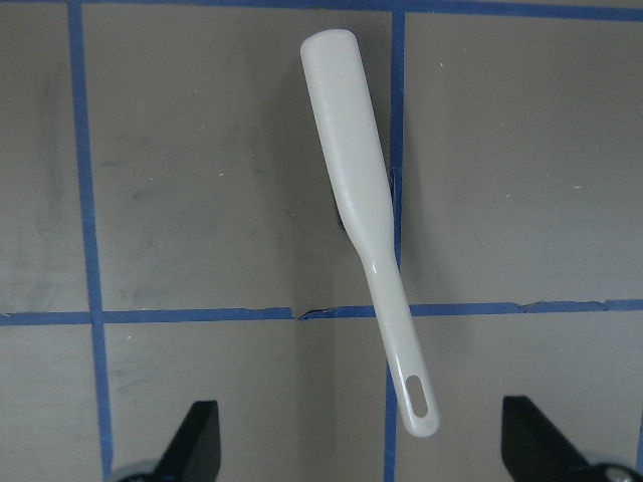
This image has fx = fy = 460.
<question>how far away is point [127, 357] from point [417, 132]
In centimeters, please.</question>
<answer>29 cm</answer>
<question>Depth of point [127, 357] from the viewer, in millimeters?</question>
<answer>374 mm</answer>
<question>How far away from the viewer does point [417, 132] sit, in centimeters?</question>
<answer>37 cm</answer>
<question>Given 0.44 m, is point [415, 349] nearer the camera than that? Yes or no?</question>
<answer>Yes</answer>
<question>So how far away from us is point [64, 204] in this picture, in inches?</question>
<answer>14 in</answer>
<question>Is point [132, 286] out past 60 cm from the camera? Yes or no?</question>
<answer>No</answer>
